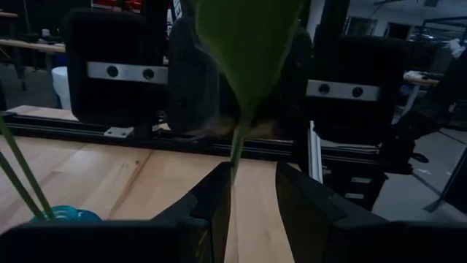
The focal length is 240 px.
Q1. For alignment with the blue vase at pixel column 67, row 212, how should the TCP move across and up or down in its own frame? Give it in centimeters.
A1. Shift 16.2 cm to the left and 8.4 cm down.

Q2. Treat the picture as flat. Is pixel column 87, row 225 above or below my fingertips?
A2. In the picture, pixel column 87, row 225 is below the fingertips.

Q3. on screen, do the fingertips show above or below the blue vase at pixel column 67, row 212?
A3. The fingertips appear above the blue vase at pixel column 67, row 212 in the image.

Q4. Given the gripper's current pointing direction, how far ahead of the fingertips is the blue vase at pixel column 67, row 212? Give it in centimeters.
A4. About 7.7 cm.

